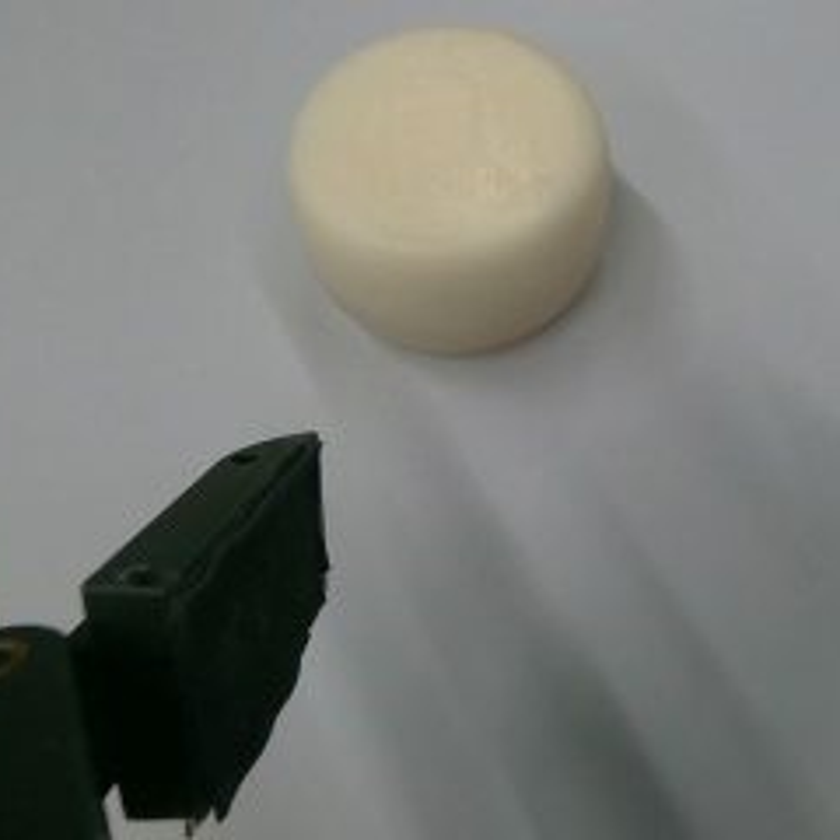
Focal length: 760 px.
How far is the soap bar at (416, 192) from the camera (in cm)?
14.8
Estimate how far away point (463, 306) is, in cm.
14.8
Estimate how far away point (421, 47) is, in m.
0.159
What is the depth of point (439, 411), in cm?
16.2
